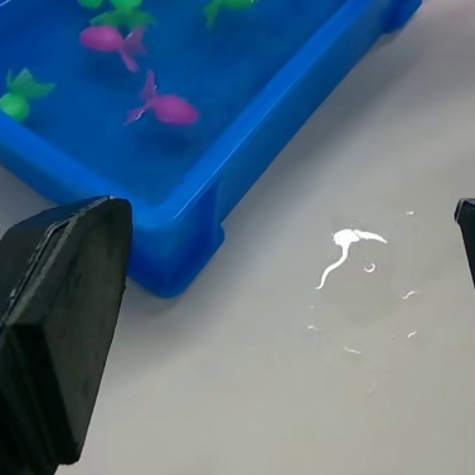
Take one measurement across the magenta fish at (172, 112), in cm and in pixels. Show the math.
Actual size: about 3.0 cm
Opposite edges: (143, 99), (194, 123)
Size in pixels = sqrt((194 - 143)^2 + (123 - 99)^2) = 56 px
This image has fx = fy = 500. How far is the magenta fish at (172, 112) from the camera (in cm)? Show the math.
Distance from the camera = focal length * actual size / size in pixels = 500 * 3.0 / 56 = 26.8 cm
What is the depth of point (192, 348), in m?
0.23
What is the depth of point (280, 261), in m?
0.25
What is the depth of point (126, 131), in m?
0.26
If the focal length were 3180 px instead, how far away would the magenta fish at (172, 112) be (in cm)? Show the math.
Distance from the camera = focal length * actual size / size in pixels = 3180 * 3.0 / 56 = 170.4 cm
